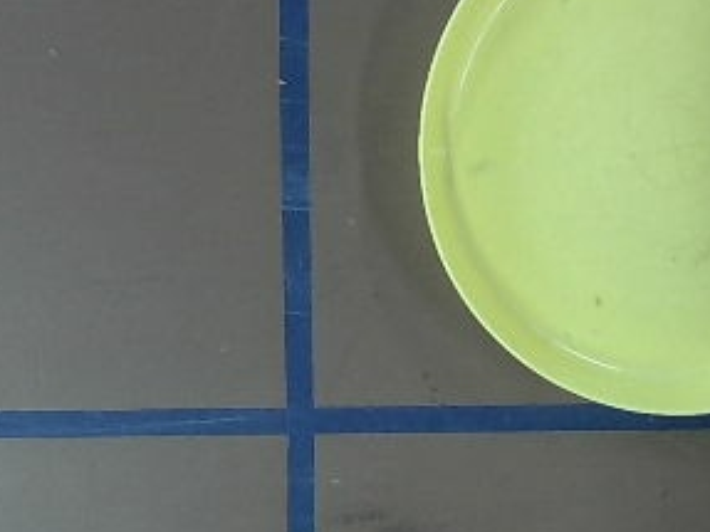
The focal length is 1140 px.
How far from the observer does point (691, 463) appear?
0.42m

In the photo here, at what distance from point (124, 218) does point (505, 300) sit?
138mm

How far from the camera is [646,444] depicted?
1.378ft

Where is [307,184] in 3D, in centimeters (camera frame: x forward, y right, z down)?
(40.9, -1.7, -2.9)

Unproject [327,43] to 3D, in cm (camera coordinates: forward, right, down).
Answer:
(40.5, -0.9, -7.7)

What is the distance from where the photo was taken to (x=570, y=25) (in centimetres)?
40.4

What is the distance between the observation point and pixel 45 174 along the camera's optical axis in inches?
15.98

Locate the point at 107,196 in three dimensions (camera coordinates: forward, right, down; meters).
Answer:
(0.407, -0.087, -0.024)

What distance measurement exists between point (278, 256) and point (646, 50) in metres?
0.15

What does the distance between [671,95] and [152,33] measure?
0.18 m

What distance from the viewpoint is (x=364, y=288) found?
0.41 meters

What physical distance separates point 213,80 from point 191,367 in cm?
10.2

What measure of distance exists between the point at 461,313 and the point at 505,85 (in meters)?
0.08

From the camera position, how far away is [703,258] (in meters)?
0.41

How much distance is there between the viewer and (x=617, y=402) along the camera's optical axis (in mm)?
403

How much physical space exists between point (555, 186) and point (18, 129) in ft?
0.62

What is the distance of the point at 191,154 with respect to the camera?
1.335 feet

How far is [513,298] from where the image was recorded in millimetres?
410
